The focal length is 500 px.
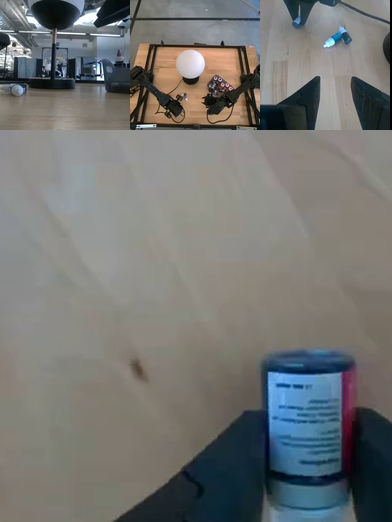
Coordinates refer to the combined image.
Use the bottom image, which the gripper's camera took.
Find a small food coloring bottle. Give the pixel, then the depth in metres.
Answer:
[308, 421], 0.089 metres

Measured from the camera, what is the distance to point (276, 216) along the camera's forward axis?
0.112 meters

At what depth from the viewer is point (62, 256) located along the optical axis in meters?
0.121

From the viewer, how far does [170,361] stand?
0.384ft

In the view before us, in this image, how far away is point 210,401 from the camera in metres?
0.116

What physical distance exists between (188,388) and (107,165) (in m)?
0.055

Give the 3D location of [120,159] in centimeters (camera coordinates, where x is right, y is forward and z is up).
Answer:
(-1.7, 11.8, 3.8)

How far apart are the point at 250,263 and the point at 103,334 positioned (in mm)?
38

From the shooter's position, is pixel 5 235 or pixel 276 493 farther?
pixel 5 235

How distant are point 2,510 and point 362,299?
0.331 ft

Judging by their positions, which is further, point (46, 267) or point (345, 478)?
point (46, 267)

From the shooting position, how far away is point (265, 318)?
11.3 cm

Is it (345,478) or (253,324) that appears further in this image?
(253,324)

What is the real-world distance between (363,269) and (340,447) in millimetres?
42

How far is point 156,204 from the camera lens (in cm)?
11.7

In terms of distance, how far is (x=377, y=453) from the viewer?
7.8 cm

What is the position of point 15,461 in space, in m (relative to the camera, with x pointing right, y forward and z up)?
(-0.043, 0.124, -0.033)

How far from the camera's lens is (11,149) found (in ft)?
0.400
